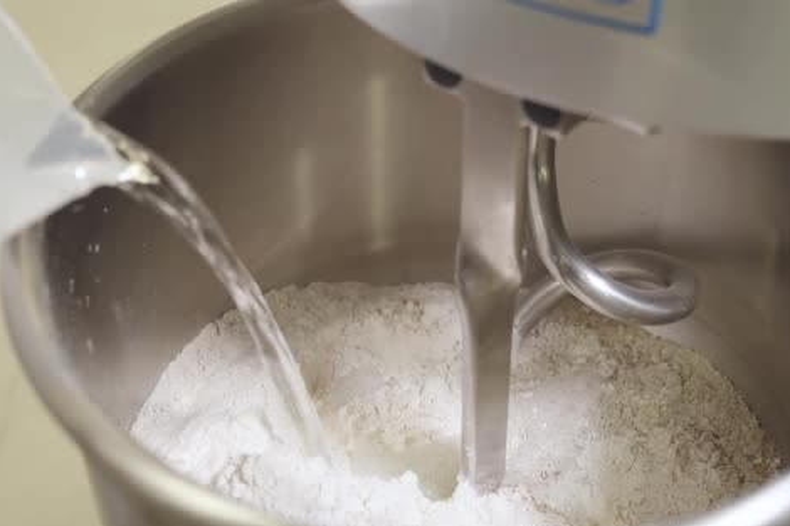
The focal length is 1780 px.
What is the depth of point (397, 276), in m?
1.38
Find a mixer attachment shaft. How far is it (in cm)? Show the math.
Location: (500, 257)
Edges: (496, 486), (523, 103)
Size in the image = √((523 - 496)² + (486 - 103)²) = 384 px
Physical size ≈ 24.0 cm
Distance = focal length × physical size / size in the image = 1780 × 24.0 / 384 = 111.2 cm
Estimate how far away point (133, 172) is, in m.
1.08
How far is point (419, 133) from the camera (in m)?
1.32
